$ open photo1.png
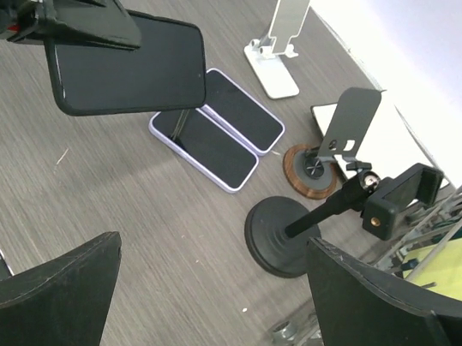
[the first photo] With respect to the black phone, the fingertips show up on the right side of the frame.
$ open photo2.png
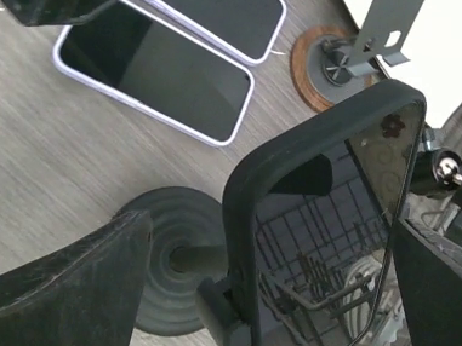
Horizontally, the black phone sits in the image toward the right.
